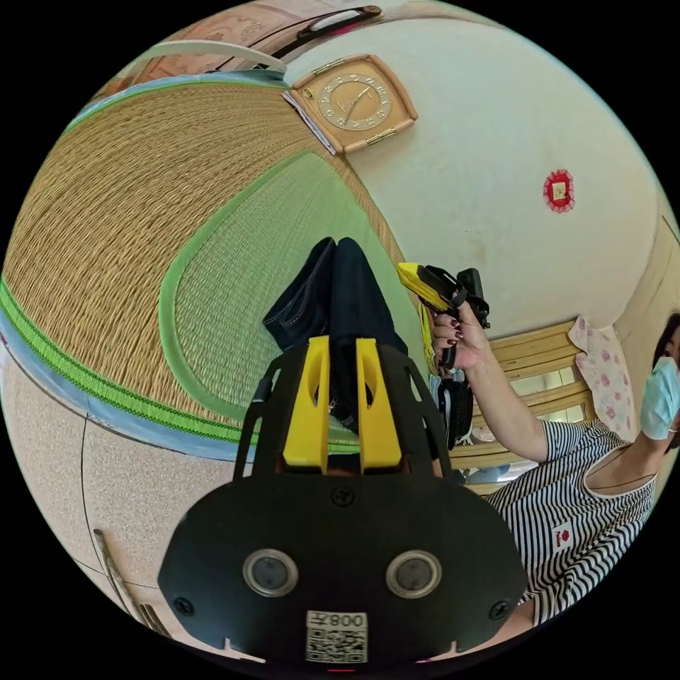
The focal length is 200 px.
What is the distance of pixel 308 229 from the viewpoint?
13.65 inches

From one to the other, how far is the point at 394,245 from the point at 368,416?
3.616 feet

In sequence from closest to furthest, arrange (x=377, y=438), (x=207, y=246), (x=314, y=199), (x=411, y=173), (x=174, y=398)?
1. (x=377, y=438)
2. (x=174, y=398)
3. (x=207, y=246)
4. (x=314, y=199)
5. (x=411, y=173)

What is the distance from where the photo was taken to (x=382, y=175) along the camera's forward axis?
2.340 ft

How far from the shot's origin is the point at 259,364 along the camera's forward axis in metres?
0.21

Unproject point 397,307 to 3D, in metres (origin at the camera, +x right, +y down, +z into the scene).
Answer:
(0.223, -0.150, 0.768)

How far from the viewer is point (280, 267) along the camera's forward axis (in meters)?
0.27

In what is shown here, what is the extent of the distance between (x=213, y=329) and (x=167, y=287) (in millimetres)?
61

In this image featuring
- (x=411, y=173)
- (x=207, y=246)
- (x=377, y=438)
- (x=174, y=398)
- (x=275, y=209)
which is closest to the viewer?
(x=377, y=438)

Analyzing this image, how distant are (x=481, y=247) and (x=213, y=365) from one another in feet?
4.54

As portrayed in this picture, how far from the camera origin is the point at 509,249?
0.88m

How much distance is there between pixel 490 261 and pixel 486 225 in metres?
0.29

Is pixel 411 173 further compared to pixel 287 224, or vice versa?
pixel 411 173

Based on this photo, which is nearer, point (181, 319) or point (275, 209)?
point (181, 319)

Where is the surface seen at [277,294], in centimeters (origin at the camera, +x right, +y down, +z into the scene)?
(-8.5, -6.8, 25.2)

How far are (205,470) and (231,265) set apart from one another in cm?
77.1

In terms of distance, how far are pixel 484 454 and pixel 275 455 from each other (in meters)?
2.14

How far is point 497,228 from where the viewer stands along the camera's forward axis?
0.79 m

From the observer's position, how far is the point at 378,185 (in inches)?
30.17

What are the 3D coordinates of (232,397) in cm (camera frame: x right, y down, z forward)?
(-10.5, 5.0, 17.2)

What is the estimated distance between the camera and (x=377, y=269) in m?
0.66

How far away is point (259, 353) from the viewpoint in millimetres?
212

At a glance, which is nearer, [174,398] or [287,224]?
[174,398]
